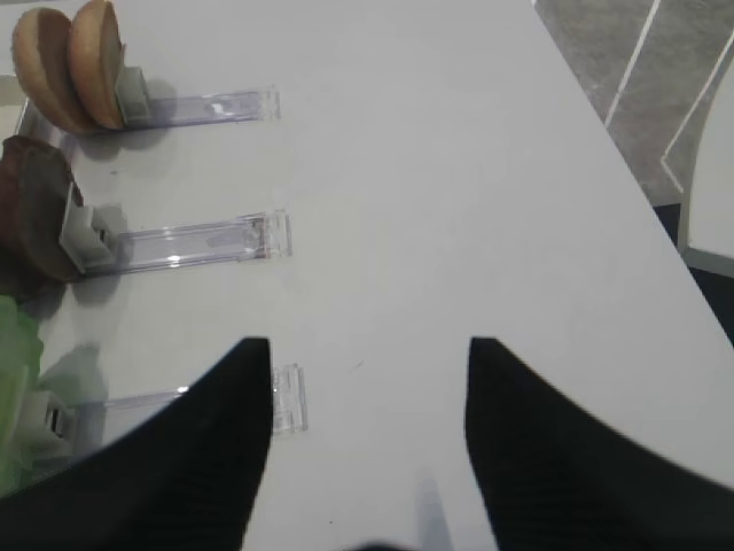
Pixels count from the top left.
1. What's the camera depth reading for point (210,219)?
38.2 cm.
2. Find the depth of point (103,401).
29.8 cm.
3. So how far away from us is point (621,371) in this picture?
32.9 cm.
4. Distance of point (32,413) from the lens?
24.7 cm.
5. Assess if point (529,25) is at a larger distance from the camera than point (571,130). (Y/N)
Y.
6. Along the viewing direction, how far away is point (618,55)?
185.9 cm.
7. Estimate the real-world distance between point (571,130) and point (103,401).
39.1 cm.
